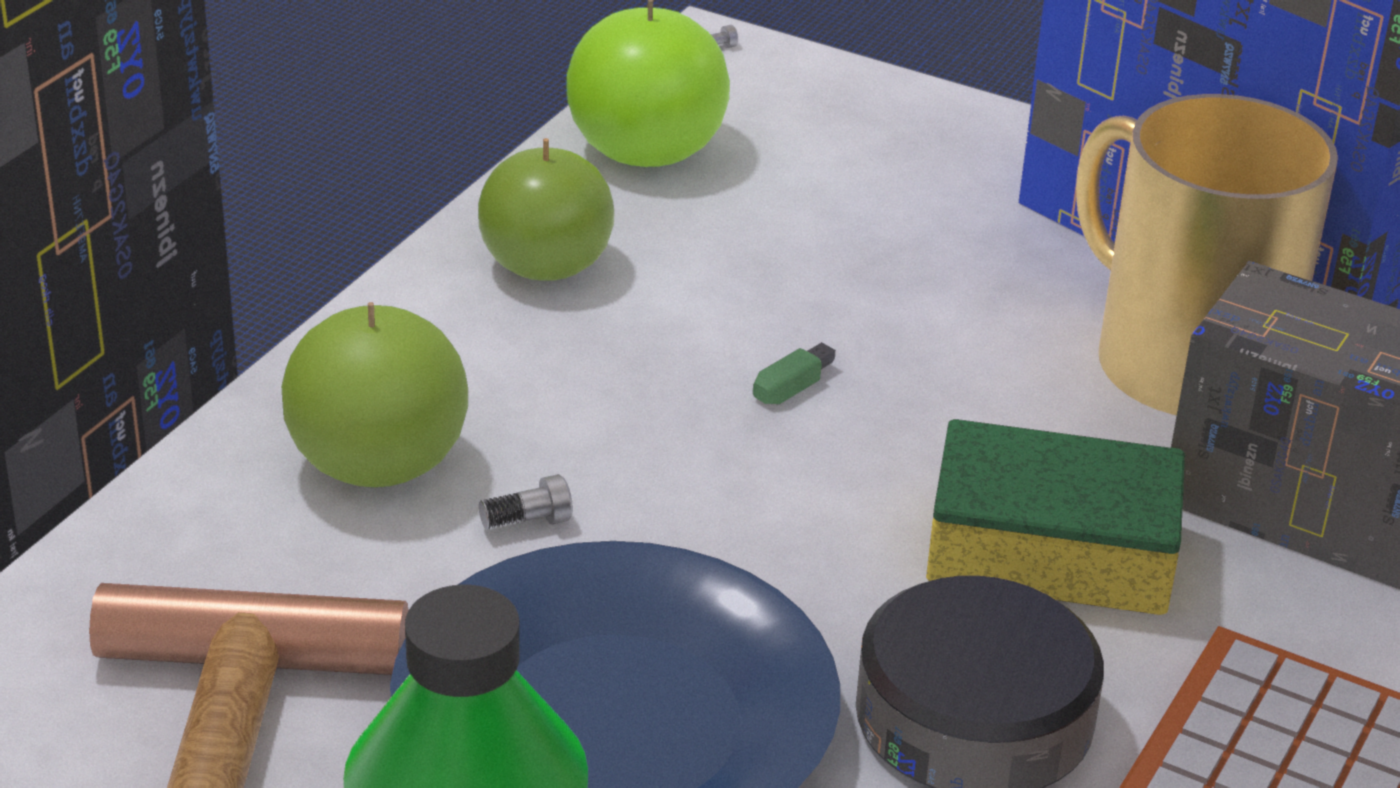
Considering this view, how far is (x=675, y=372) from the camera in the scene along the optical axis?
1077mm

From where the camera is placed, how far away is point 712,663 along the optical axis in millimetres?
925

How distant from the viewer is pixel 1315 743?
34.94 inches

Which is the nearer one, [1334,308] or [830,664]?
[830,664]

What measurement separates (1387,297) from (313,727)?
50.3 centimetres

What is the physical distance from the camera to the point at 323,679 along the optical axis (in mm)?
918

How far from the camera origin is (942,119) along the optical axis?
1256 millimetres

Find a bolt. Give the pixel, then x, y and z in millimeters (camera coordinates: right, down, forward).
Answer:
[530,504], at (-65, 42, 982)

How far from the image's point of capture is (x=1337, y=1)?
1022 mm

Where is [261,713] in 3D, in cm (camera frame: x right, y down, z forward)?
(-15.1, 11.0, 88.2)

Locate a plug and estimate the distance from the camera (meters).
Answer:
(792, 374), 1.059 meters

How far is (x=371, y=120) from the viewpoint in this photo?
9.873ft

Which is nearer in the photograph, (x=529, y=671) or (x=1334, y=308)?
(x=529, y=671)

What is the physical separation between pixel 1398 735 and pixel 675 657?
0.256m

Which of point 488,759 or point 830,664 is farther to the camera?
point 830,664

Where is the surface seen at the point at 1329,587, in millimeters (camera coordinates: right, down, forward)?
(241, 74, 979)

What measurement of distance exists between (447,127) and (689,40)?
1.857 metres

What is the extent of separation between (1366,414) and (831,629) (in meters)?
0.213

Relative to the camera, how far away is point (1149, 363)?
1059 mm
